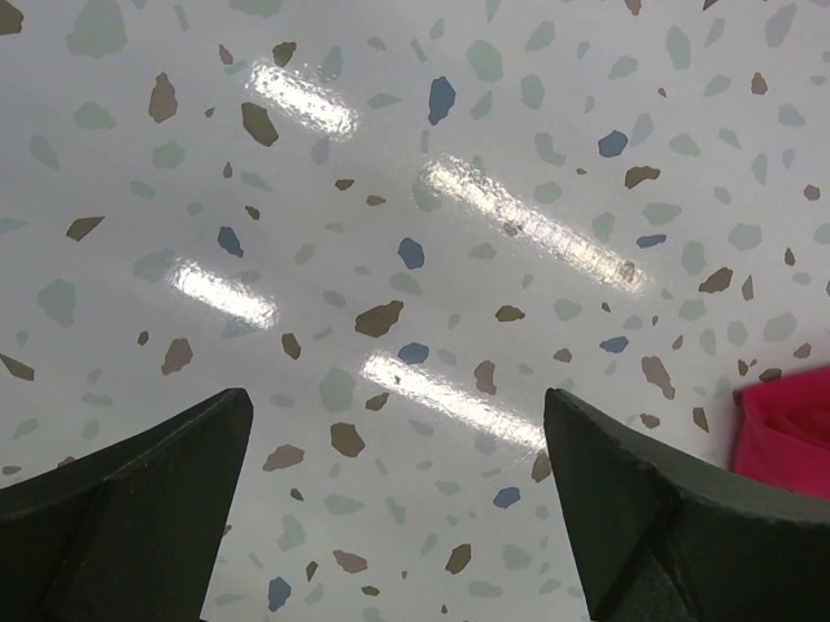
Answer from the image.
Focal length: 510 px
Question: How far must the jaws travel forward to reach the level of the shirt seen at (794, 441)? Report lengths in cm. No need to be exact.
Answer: 4 cm.

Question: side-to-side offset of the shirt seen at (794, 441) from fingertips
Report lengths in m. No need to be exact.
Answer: 0.19 m right.

